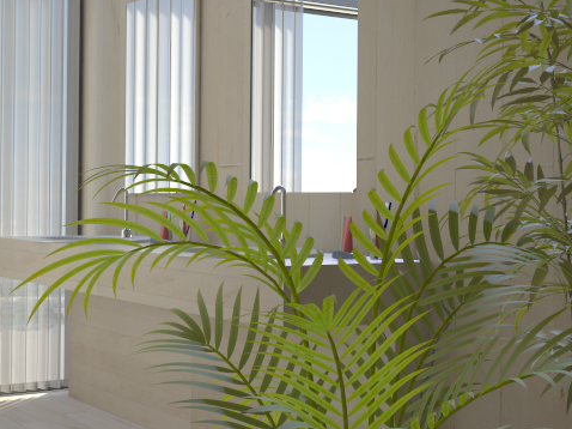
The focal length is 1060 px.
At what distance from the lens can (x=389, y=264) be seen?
159 centimetres

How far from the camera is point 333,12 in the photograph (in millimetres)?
3588

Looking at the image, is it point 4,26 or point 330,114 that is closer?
point 330,114

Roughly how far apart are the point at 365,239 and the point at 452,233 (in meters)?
0.28

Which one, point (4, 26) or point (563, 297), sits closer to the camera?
point (563, 297)

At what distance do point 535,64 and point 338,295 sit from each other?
4.09 ft

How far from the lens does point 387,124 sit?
3.35m

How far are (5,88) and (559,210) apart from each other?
3095 millimetres

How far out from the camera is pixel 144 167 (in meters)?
1.35

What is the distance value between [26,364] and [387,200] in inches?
97.4

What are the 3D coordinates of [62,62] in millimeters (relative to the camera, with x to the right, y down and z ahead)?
(-1085, -736, 5116)

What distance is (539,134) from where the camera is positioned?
9.29 ft

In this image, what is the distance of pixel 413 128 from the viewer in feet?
10.6

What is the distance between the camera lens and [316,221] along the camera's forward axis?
366 centimetres

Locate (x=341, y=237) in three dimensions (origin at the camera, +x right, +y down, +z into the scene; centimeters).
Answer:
(18, 7, 340)

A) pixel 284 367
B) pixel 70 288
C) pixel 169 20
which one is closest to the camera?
pixel 284 367

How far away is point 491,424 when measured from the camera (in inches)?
117

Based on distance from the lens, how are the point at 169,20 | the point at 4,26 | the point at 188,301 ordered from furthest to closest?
the point at 4,26
the point at 169,20
the point at 188,301

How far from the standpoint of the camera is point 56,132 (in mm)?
5138

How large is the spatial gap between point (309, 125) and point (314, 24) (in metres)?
0.35

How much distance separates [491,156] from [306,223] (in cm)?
91

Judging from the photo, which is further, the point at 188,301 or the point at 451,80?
the point at 188,301

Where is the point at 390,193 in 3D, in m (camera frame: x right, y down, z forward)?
(0.15, -0.03, 1.48)
